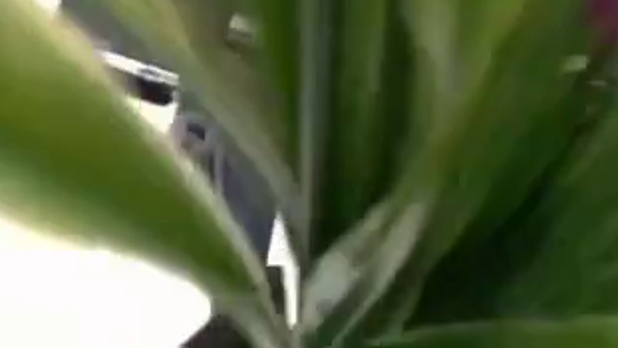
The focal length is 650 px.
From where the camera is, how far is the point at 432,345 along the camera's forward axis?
7.9cm

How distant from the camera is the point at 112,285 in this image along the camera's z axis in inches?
11.10

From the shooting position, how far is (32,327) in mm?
264

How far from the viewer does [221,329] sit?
3.10 inches

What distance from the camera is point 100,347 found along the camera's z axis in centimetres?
26.6
